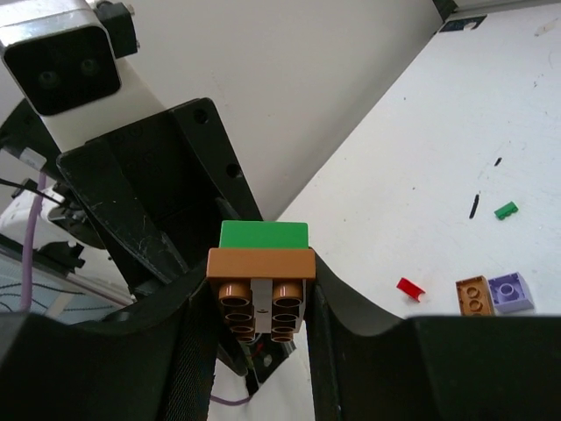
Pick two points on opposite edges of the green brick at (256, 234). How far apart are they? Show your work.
Physical size ≈ 3.0 cm
Endpoints: (221, 234), (308, 235)
Size in the image = √((308 - 221)² + (235 - 234)²) = 87 px
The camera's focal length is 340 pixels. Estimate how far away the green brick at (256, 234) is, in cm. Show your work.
Depth = focal length × physical size / size in the image = 340 × 3.0 / 87 = 11.7 cm
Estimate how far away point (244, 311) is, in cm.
11.6
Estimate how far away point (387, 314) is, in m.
0.08
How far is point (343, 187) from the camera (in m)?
0.72
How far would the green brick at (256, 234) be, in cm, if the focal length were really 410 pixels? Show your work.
Depth = focal length × physical size / size in the image = 410 × 3.0 / 87 = 14.1 cm
